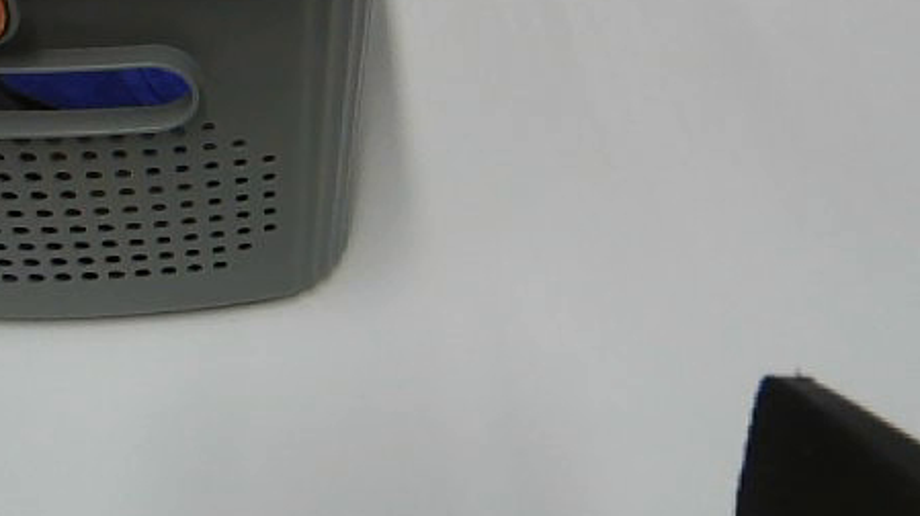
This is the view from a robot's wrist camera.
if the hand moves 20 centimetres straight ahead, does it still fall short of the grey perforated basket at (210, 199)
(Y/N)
Y
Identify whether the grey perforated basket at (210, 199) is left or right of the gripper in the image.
Left
